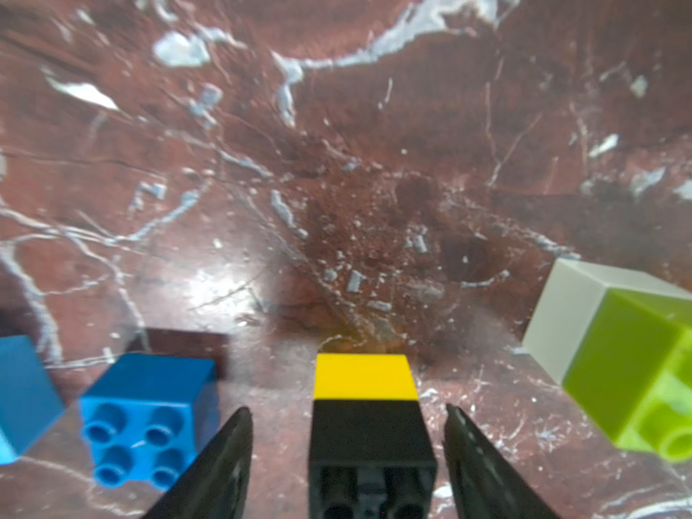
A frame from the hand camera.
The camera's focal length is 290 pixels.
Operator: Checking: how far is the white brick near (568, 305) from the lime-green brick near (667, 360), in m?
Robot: Roughly 0.027 m
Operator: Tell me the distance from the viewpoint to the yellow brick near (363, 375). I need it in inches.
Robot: Roughly 3.5 in
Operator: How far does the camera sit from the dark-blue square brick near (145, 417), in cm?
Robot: Roughly 8.8 cm
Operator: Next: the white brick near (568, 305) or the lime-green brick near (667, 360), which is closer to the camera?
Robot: The lime-green brick
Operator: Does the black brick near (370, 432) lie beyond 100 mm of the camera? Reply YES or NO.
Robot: NO
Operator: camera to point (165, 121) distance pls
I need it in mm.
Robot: Roughly 79 mm
